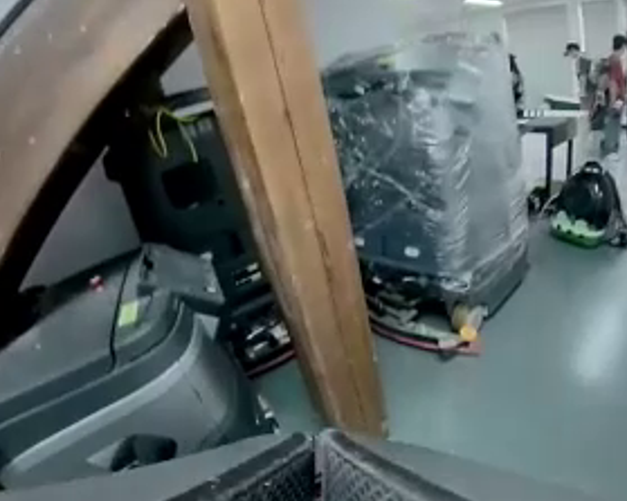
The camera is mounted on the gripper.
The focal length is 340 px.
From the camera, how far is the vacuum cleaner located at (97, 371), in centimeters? Maybe 47.8 cm.
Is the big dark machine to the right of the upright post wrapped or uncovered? It is wrapped in clear plastic film.
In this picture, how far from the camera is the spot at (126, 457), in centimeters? The camera is 49.7 cm from the spot at (126, 457).
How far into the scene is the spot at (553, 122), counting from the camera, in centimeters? Around 209.2 cm.
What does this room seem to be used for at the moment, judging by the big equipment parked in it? Storing large machines
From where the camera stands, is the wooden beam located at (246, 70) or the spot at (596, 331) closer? It's the wooden beam located at (246, 70).
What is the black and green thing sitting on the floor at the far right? A backpack
